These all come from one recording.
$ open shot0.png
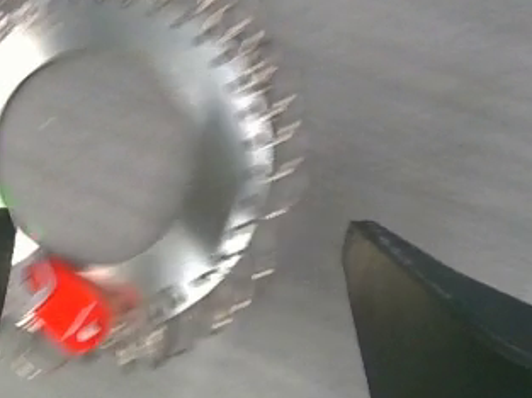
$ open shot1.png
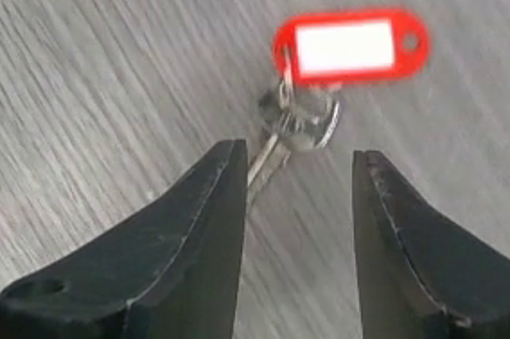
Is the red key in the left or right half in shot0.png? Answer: left
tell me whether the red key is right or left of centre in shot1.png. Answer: right
